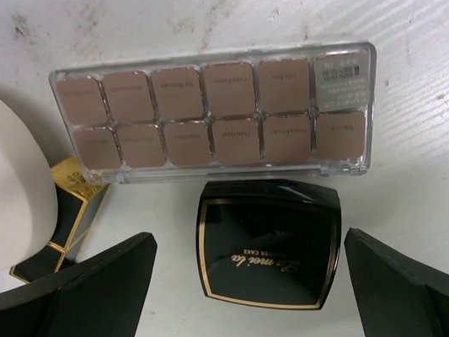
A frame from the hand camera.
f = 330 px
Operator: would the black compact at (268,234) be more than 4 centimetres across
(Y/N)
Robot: Y
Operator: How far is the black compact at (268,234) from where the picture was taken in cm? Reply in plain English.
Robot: From the viewpoint of this photo, the black compact at (268,234) is 14.7 centimetres away.
